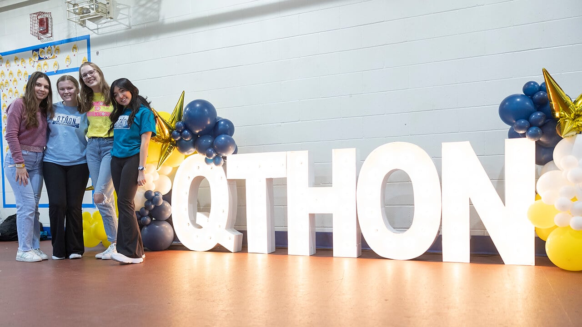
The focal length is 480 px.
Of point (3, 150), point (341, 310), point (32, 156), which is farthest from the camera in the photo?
point (3, 150)

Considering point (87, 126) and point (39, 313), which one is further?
point (87, 126)

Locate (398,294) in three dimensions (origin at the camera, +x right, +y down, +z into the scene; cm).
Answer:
(47, 57, 207)

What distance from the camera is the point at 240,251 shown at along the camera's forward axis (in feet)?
11.6

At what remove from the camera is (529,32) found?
3133mm

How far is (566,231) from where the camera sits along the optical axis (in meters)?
2.49

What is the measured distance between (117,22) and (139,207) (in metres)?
1.91

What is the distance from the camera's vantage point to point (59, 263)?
316cm

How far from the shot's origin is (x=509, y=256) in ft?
9.04

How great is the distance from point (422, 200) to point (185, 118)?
5.62ft

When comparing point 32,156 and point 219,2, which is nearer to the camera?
point 32,156

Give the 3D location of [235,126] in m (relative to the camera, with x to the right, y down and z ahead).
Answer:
(-0.46, -0.31, 3.98)

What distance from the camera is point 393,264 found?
2.85 metres

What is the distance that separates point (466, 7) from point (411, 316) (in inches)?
93.5

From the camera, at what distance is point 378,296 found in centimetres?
205

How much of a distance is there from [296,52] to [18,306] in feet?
8.48

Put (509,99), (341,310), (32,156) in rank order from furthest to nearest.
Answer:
(32,156), (509,99), (341,310)

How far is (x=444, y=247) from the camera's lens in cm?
292

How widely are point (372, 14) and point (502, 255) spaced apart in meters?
1.92

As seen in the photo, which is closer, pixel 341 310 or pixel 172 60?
pixel 341 310

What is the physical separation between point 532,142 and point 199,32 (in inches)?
109

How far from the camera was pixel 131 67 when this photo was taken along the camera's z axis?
4.41 m

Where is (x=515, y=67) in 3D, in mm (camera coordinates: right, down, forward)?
(1484, -633, 3164)
